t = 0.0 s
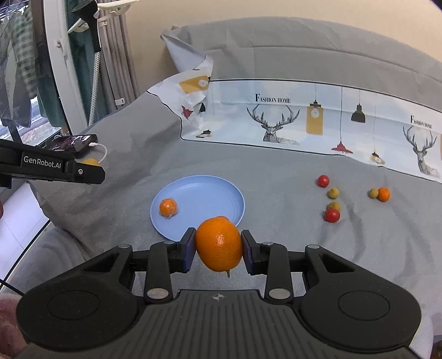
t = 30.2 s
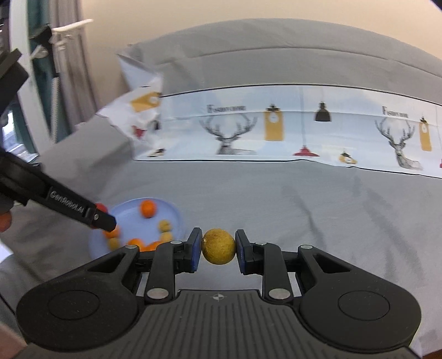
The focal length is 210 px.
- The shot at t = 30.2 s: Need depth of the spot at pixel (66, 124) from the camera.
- I'd estimate 77.7cm.
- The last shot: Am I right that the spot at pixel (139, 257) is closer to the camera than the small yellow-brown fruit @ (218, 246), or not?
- yes
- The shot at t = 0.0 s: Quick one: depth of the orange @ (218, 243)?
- Estimated at 12.1cm.
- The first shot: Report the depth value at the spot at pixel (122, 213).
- 44.2cm from the camera.
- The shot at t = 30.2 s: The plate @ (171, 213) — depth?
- Roughly 41.5cm.
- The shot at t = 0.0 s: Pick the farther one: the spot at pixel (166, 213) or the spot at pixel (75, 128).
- It's the spot at pixel (75, 128).
